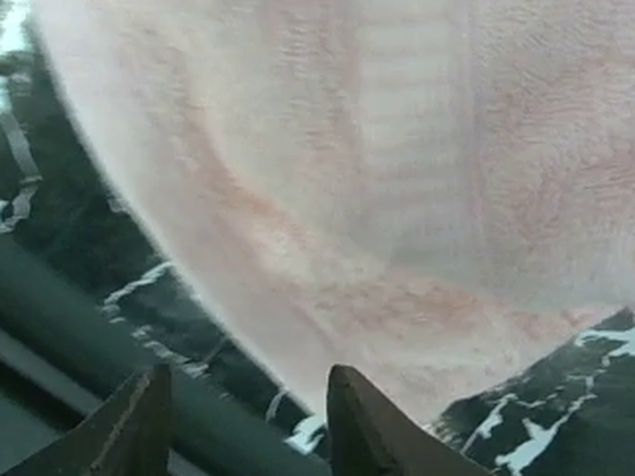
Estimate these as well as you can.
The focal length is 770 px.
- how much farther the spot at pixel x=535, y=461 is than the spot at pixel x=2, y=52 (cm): 2.9
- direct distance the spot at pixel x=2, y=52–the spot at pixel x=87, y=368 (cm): 8.4
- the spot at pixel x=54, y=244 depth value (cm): 18.8
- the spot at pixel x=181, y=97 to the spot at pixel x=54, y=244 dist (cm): 5.9
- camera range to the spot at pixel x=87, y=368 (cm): 20.4
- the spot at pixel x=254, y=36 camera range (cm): 14.8
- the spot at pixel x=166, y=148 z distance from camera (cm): 15.9
